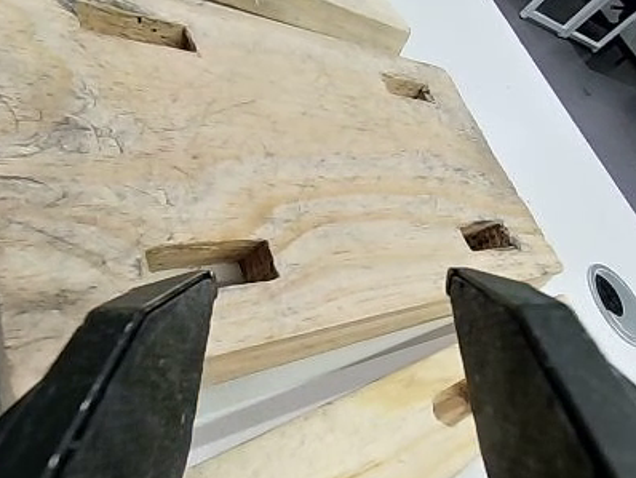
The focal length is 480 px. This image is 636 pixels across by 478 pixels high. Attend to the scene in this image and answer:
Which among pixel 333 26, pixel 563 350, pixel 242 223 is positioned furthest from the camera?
pixel 333 26

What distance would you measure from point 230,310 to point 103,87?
74mm

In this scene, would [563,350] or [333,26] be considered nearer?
[563,350]

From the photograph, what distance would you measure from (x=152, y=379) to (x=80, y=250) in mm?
54

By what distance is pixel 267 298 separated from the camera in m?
0.134

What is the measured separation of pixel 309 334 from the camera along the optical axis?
5.44 inches

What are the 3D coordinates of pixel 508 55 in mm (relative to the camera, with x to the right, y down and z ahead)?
(175, -168, 443)

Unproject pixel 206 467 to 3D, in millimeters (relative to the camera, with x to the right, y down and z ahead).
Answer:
(-25, 52, 109)

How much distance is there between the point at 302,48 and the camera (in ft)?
0.694

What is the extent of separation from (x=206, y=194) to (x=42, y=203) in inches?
1.64

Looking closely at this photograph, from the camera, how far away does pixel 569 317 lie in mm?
70

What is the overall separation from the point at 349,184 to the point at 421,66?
126 mm

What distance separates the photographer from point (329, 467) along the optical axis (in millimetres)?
122

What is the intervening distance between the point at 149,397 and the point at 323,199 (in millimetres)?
107

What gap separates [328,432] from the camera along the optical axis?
12.7 cm

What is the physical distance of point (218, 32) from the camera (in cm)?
18.5

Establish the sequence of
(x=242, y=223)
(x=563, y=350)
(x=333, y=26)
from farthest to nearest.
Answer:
1. (x=333, y=26)
2. (x=242, y=223)
3. (x=563, y=350)

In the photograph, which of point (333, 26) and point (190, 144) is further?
point (333, 26)

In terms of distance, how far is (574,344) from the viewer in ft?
0.211

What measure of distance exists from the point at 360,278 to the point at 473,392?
0.070 m

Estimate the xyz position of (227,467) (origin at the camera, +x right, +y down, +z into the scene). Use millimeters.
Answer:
(-21, 52, 111)

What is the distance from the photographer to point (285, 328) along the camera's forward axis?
13.2 centimetres

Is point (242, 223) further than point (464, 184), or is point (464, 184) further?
point (464, 184)
